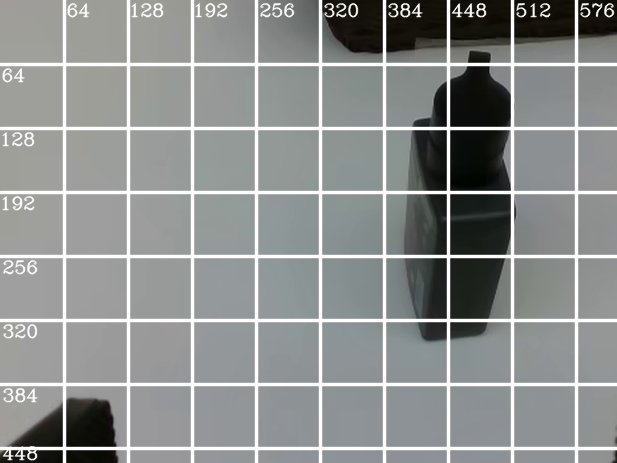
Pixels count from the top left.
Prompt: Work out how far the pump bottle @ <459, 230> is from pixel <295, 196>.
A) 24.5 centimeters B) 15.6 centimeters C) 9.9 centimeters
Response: B

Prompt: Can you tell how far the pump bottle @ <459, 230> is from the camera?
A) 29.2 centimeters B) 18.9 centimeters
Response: A

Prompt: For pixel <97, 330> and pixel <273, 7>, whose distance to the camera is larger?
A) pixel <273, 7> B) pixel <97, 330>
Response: A

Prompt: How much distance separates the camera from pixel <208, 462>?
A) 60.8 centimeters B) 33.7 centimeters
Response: B

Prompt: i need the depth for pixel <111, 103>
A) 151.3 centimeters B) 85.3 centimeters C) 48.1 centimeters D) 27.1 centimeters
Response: C

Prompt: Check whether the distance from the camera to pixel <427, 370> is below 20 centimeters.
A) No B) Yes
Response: A

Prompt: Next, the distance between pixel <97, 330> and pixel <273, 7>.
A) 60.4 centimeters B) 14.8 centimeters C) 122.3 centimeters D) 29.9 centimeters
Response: D

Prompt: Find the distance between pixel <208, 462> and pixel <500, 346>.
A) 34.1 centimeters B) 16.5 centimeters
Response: B

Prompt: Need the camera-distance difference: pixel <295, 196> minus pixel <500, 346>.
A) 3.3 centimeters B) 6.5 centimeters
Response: B

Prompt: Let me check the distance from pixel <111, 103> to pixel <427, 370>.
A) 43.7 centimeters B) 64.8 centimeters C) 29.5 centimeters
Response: C

